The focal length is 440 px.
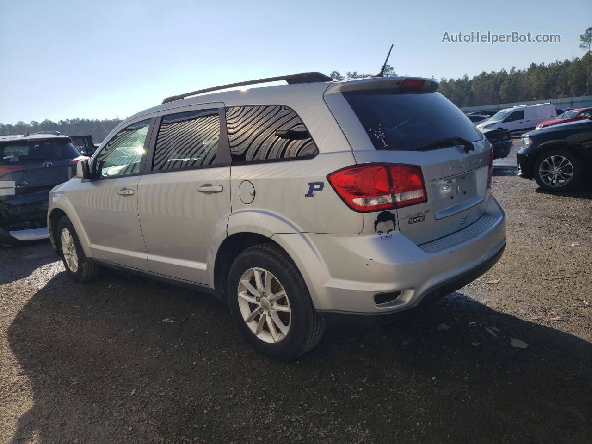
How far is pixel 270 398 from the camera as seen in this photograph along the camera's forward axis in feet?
8.52

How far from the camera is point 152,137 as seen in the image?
374 cm

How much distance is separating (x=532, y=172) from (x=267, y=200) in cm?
731

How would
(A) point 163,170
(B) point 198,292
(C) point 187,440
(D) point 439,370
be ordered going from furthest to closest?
(B) point 198,292 → (A) point 163,170 → (D) point 439,370 → (C) point 187,440

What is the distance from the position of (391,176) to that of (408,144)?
0.32 m

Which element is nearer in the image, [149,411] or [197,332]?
[149,411]

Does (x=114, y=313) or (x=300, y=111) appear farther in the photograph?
(x=114, y=313)

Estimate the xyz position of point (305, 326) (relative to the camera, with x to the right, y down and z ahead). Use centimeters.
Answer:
(6, 64, 268)

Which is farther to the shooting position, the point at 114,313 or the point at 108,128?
the point at 108,128

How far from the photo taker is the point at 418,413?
2.34 m

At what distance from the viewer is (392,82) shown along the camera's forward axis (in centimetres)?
281

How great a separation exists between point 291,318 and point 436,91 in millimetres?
1985

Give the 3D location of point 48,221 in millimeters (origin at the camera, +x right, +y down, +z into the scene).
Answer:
(-2995, -8, 5289)

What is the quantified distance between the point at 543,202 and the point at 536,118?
773 inches

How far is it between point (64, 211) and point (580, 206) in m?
7.22

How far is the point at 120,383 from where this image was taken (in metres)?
2.87

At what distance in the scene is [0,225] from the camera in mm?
6848

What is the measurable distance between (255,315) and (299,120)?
4.43ft

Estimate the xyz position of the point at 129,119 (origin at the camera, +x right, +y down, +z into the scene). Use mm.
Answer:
(-1583, -975, 4164)

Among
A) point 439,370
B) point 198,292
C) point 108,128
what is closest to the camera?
point 439,370

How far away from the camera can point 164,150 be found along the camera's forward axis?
141 inches

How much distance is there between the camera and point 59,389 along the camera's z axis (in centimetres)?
286

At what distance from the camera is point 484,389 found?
2504mm
